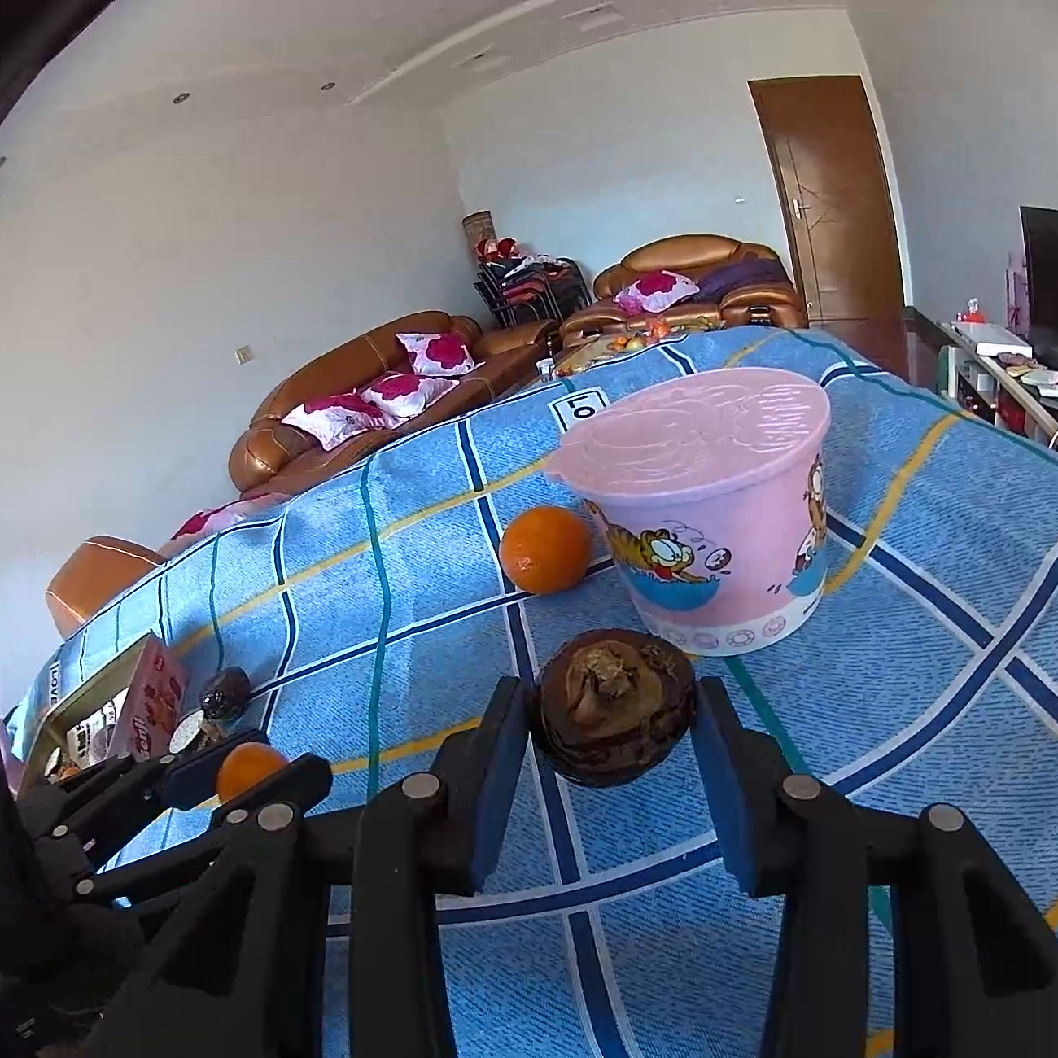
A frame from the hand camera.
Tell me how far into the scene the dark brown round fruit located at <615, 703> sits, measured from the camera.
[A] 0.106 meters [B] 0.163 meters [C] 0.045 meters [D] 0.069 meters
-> [A]
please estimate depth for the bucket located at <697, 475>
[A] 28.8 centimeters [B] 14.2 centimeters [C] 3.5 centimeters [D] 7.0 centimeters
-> [B]
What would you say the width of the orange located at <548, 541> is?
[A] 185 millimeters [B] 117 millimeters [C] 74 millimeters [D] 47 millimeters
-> [D]
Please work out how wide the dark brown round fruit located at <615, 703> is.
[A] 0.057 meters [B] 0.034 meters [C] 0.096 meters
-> [B]
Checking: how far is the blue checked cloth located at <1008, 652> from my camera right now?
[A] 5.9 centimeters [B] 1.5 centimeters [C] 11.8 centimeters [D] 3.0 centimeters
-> [C]
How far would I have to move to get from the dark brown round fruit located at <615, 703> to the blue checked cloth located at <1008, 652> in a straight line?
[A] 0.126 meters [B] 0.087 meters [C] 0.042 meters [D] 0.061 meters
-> [A]
